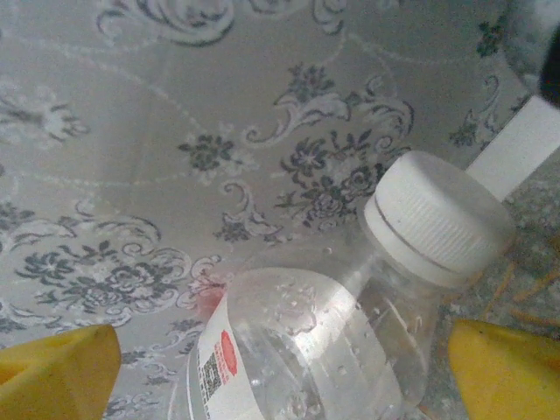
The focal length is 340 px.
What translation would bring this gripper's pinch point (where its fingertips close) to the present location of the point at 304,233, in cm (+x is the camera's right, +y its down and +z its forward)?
(0.8, -2.7, 3.6)

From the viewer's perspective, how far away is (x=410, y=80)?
3.80 inches

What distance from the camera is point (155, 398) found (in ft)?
0.629

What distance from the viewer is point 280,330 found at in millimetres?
98

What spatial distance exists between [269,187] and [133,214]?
0.042 m

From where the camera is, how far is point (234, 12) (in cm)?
7.2

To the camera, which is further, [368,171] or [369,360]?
[368,171]

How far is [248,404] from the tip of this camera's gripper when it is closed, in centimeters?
2.3

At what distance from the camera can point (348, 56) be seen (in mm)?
86

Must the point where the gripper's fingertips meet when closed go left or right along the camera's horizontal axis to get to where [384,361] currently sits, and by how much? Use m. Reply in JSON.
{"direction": "right", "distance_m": 0.026}

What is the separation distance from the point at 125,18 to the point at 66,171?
0.041m

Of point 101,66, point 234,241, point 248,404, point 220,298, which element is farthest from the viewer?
point 220,298

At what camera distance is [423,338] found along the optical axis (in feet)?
0.297

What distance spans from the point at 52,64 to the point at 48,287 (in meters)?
0.075

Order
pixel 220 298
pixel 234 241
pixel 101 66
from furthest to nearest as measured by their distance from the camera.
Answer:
1. pixel 220 298
2. pixel 234 241
3. pixel 101 66

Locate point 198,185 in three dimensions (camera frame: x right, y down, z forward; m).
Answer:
(-0.024, -0.007, 0.101)

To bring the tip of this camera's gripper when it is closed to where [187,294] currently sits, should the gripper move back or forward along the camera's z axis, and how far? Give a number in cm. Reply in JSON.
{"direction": "forward", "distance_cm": 4.2}

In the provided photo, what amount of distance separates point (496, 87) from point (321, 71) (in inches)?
2.35

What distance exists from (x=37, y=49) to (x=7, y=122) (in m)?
0.019

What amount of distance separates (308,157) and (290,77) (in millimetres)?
26

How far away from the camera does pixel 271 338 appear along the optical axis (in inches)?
3.90

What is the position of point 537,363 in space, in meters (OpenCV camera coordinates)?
(0.050, 0.030, 0.067)

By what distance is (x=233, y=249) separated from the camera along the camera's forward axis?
0.407 feet

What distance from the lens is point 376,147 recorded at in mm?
110

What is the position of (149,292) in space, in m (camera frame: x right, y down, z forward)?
(-0.049, 0.031, 0.127)

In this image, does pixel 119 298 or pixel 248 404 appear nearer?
pixel 248 404

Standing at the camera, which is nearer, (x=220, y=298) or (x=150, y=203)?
(x=150, y=203)
